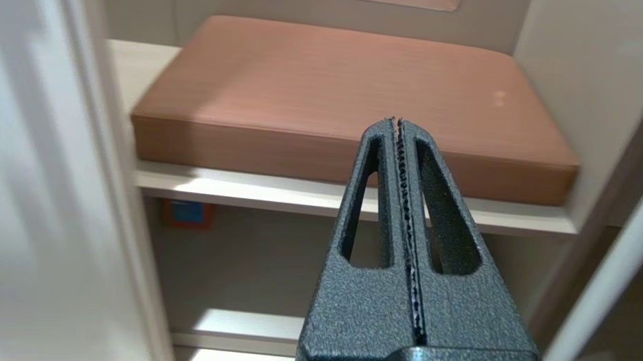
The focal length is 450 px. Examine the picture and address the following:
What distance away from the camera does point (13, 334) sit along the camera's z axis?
2.365 ft

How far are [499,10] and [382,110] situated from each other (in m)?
0.44

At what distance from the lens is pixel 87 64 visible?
0.45 metres

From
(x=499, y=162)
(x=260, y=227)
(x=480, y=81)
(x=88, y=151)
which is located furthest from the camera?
(x=260, y=227)

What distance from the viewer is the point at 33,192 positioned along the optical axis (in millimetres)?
545

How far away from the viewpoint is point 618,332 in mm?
998

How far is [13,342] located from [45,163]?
1.271 feet

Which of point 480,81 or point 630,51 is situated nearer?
point 630,51

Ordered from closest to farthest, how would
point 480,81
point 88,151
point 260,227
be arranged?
point 88,151 < point 480,81 < point 260,227

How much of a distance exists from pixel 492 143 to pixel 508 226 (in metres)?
0.12

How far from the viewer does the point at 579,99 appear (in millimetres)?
653

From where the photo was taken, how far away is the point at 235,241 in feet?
3.32

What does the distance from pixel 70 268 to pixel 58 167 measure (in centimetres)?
17.1

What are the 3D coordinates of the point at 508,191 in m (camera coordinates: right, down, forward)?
(0.281, 0.017, 0.656)

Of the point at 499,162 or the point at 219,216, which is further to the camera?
the point at 219,216

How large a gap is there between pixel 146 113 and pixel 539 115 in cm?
61.7

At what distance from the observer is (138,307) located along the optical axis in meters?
0.67

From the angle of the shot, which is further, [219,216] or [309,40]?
[219,216]

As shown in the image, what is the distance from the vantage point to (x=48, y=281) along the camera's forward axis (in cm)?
64.0

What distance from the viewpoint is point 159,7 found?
971 mm

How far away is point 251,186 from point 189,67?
0.791ft

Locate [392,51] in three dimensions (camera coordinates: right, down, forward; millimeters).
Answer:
(142, -258, 877)

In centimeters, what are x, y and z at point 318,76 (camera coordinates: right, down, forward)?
(-0.6, -17.9, 76.1)
